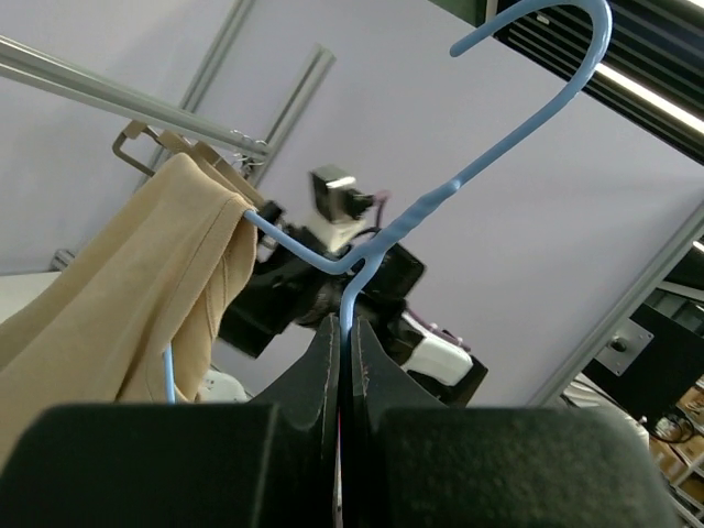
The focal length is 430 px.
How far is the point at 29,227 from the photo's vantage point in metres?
0.89

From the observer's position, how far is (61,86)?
0.43 m

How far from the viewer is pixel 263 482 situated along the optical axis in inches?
1.22

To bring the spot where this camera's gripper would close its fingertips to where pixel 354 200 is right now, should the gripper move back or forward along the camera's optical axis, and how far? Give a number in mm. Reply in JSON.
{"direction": "forward", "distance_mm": 211}

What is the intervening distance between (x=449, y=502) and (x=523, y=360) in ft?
3.04

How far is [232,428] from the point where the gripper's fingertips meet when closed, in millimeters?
117

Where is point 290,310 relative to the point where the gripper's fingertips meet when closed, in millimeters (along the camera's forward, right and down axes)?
(187, -47, 14)

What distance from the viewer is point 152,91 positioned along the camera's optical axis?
3.071ft

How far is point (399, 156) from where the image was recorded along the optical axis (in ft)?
2.89

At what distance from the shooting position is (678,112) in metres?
3.04

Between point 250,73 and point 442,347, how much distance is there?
792 millimetres

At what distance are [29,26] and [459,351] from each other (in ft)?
2.69

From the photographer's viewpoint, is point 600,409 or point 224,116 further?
point 224,116

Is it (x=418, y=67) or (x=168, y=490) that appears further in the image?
(x=418, y=67)

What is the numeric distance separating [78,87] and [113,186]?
2.097 feet

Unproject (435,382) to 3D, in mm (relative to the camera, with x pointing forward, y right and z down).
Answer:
(600, 114, 160)

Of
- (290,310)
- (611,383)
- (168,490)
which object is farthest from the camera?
(611,383)

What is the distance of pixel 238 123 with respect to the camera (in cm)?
100.4

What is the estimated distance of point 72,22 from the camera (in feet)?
2.34

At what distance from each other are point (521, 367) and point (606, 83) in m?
3.14

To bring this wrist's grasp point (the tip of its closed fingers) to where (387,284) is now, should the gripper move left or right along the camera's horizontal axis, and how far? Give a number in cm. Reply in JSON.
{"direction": "right", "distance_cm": 3.5}

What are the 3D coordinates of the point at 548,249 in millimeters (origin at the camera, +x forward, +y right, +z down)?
(845, 385, -37)

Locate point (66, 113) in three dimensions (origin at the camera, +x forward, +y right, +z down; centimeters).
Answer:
(80.3, -54.4, -29.2)

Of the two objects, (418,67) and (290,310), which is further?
(418,67)

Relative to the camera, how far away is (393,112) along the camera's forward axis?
0.88m

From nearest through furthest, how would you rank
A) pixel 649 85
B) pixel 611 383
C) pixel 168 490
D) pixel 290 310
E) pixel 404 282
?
pixel 168 490, pixel 290 310, pixel 404 282, pixel 611 383, pixel 649 85

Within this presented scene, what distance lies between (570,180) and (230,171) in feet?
2.14
